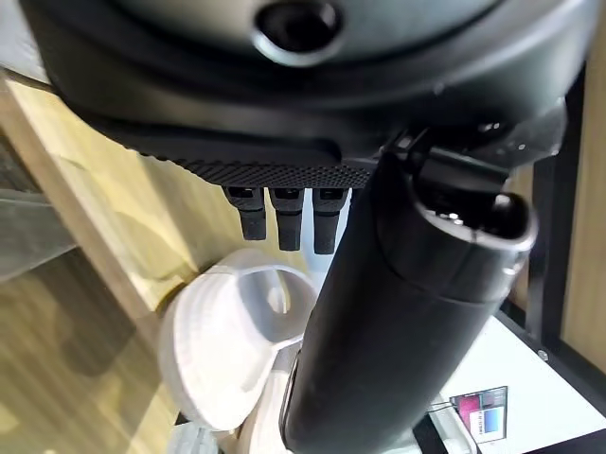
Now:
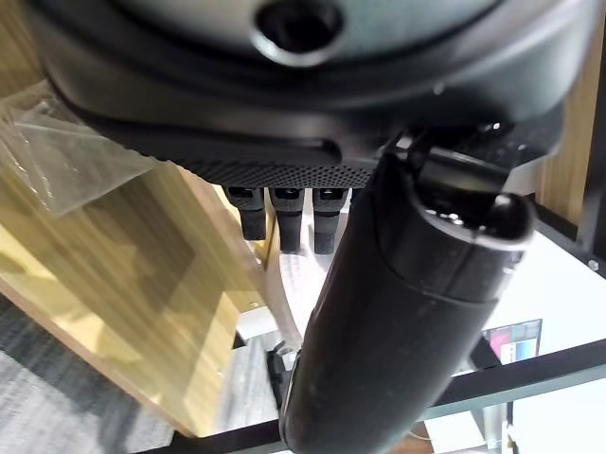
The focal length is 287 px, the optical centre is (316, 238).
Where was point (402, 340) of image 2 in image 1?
on the gripper
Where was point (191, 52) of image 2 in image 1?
on the gripper
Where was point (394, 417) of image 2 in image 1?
on the gripper
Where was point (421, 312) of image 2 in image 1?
on the gripper
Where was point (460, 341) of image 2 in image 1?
on the gripper
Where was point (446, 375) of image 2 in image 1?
on the gripper
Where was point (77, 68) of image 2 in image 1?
on the gripper
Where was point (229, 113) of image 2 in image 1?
on the gripper
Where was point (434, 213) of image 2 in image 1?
on the gripper
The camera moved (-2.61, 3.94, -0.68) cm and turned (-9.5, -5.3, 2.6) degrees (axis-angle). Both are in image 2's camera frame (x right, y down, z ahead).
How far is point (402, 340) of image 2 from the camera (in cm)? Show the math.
In image 1: it moves with the camera, so can't triangulate
Estimated depth ≈ 6.8 cm
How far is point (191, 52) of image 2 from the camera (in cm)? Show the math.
In image 1: it moves with the camera, so can't triangulate
Estimated depth ≈ 4.6 cm
